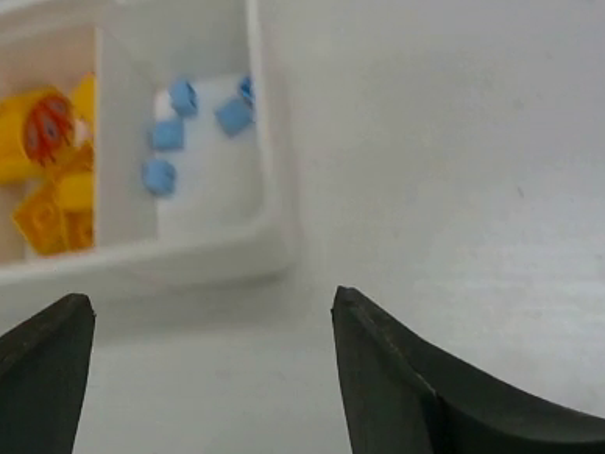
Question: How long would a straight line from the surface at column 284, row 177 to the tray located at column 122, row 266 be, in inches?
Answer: About 4.0 in

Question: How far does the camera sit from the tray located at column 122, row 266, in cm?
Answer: About 24.2 cm

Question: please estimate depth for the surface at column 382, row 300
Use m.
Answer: About 0.298 m

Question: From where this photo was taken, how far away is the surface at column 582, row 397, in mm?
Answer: About 268 mm

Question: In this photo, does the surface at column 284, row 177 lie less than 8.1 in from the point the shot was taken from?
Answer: No

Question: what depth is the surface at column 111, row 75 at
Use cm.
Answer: About 30.3 cm

